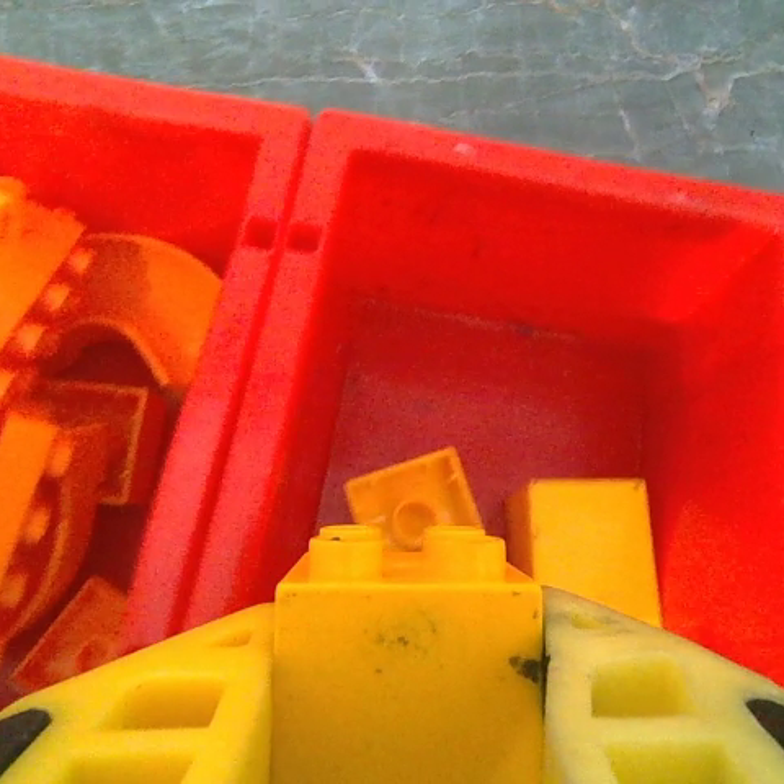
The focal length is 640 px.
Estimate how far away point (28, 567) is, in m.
0.15
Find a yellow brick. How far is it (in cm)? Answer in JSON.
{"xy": [409, 497], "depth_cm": 17.2}
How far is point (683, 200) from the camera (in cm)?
14.6
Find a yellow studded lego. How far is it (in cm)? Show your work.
Position in the image: (409, 652)
Edge pixels: (275, 654), (541, 654)
Apparent size = 541 - 275 = 266 px
True size ~ 3.0 cm
Distance from the camera = focal length * true size / apparent size = 640 * 3.0 / 266 = 7.2 cm
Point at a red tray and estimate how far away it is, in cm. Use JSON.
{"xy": [551, 314], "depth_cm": 20.2}
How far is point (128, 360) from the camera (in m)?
0.20
